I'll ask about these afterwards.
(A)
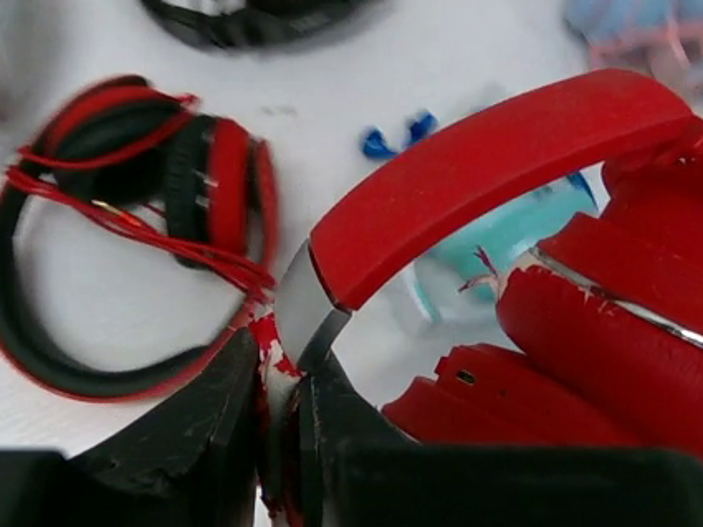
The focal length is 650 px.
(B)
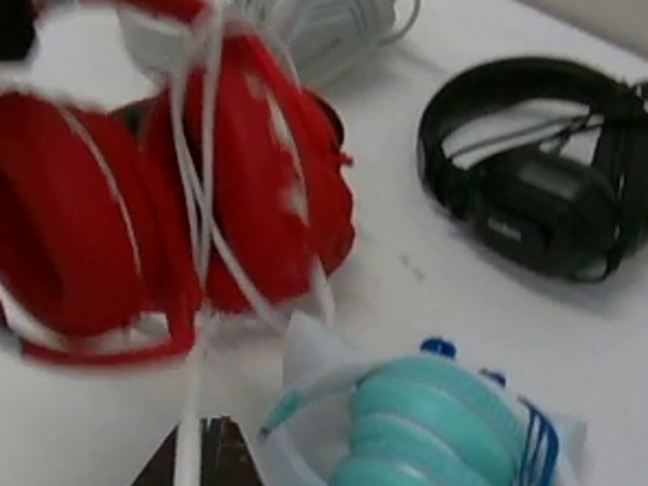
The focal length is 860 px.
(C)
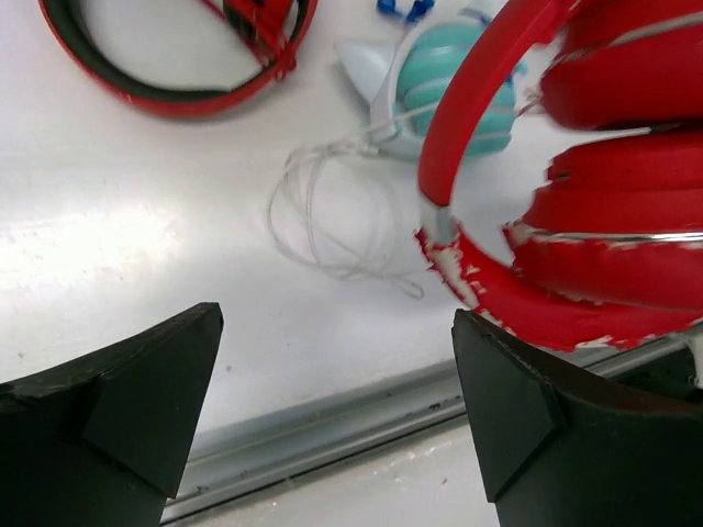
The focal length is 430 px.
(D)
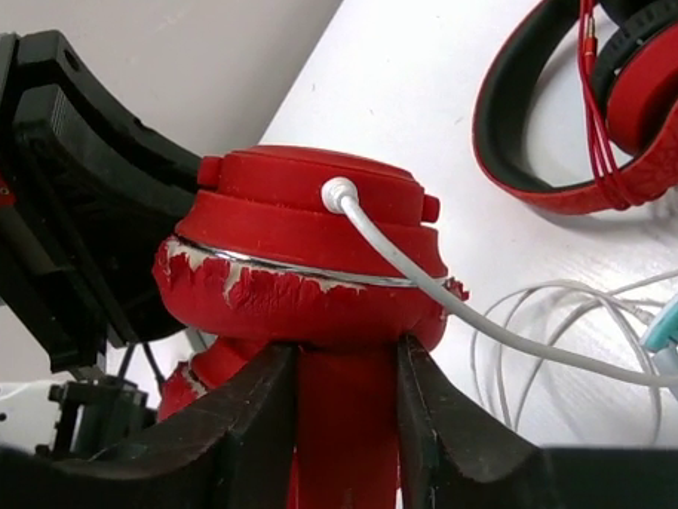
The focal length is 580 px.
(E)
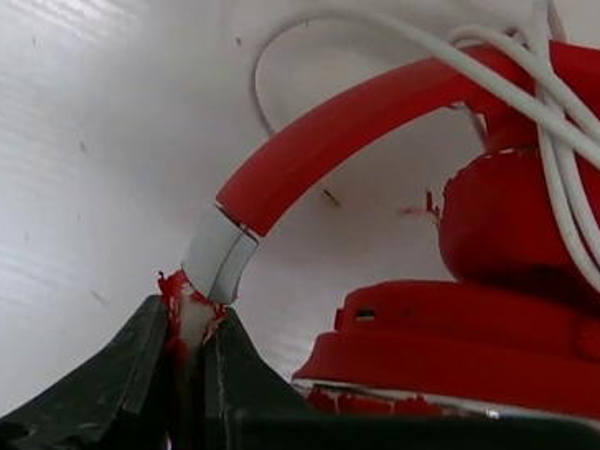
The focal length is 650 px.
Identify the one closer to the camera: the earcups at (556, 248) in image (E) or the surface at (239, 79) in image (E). The earcups at (556, 248) in image (E), it seems.
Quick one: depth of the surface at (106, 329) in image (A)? Estimated at 38.3 cm.
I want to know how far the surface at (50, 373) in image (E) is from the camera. I'd say 24.1 cm.
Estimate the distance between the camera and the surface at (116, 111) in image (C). 30.8 cm.
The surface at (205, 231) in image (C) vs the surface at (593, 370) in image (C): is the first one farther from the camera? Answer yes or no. no
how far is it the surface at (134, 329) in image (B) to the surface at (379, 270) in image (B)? About 26.8 cm, straight-line.
